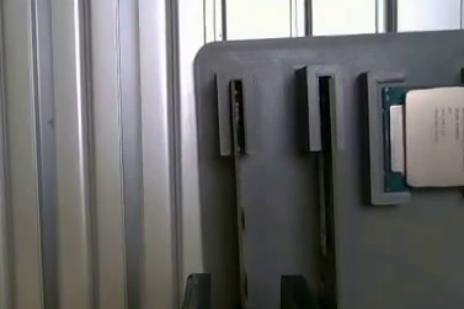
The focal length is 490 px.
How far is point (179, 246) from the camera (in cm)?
22.7
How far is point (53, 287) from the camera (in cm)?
22.8
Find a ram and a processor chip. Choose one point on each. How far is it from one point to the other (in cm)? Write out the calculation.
Ram: at (241, 207), depth ≈ 21.4 cm
Processor chip: at (444, 134), depth ≈ 20.5 cm
Difference across the image ≈ 9.1 cm
Depth difference = 21.4 - 20.5 = 0.9 cm
Total distance = √(difference across the image² + depth difference²) = √(9.1² + 0.9²) = 9.1 cm
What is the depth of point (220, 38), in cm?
22.4
